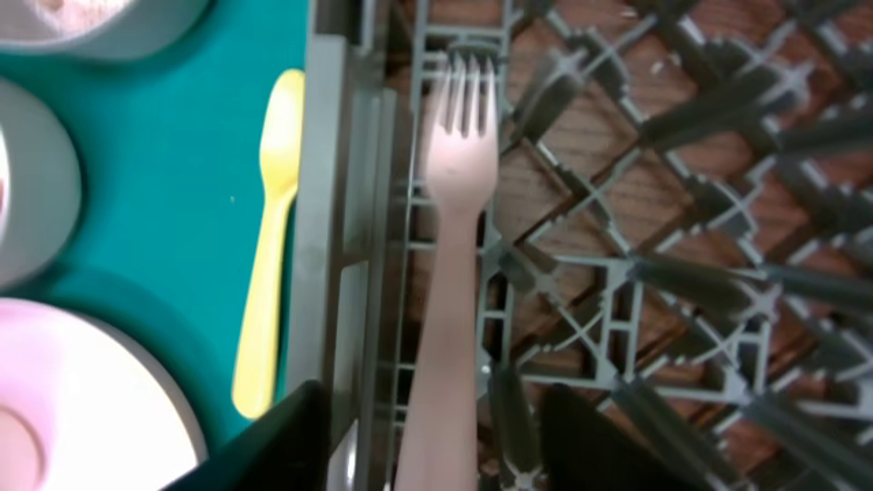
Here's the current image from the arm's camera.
Q1. How far does the yellow spoon sit from the gripper fingertips (millimeters)?
A1. 152

Q2. How should I move — left/right, up/down — so the gripper aims at the teal tray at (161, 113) (millimeters)? Count right and down as positive.
A2. -133, -40

Q3. what is distance of the teal tray to the camera
(Unit: millimeters)
A3. 214

